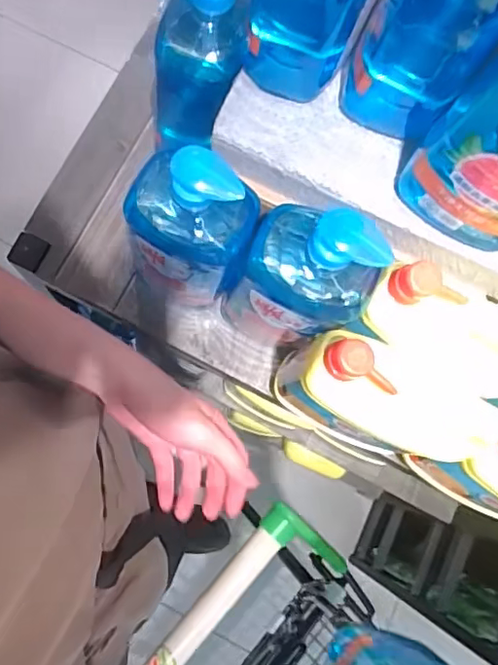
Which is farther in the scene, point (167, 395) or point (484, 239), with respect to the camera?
point (484, 239)

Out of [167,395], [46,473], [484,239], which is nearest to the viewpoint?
[46,473]

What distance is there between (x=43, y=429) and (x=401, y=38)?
0.384m

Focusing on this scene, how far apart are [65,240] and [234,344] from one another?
0.229 m

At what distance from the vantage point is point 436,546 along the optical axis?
3.661 ft

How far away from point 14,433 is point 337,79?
39.1cm

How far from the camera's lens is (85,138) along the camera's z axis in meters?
0.668

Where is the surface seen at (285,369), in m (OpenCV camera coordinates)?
(0.032, 0.036, 0.615)

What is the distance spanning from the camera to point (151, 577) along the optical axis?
574 mm

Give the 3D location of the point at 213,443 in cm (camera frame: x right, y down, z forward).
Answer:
(-2.9, 7.7, 40.8)

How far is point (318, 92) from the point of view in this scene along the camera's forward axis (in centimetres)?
49.3

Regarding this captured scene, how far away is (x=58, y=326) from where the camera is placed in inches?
15.61

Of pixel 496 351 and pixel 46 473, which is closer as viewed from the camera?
pixel 46 473

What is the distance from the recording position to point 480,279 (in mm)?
528

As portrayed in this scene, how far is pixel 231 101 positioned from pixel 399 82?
0.138 metres

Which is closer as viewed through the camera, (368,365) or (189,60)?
(368,365)

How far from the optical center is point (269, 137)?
49.1 cm

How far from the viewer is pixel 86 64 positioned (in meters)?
1.638

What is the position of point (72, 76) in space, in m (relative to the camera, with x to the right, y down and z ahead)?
(-0.555, -0.797, 1.665)

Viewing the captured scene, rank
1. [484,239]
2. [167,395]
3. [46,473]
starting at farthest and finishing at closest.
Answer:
[484,239] > [167,395] > [46,473]

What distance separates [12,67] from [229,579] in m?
1.703

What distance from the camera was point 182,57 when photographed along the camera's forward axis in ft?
1.671

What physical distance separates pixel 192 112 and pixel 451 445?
0.399 metres
